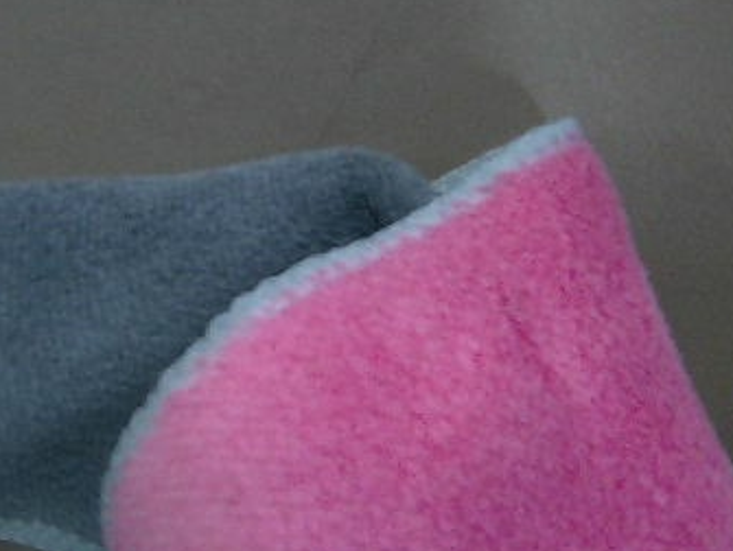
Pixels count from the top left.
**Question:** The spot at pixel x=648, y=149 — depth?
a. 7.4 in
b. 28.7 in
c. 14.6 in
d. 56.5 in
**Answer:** a. 7.4 in

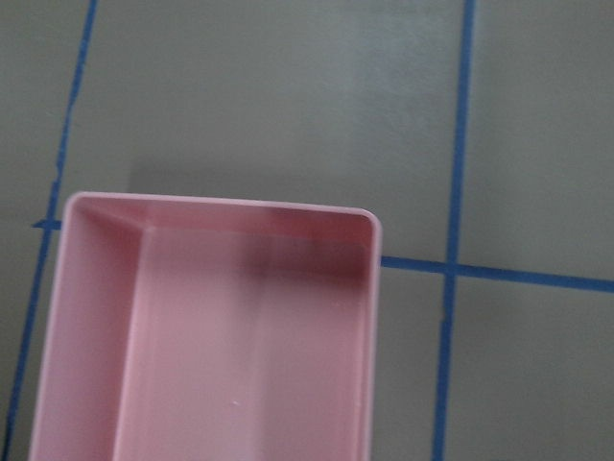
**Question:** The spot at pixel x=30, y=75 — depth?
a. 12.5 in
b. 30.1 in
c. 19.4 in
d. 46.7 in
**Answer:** c. 19.4 in

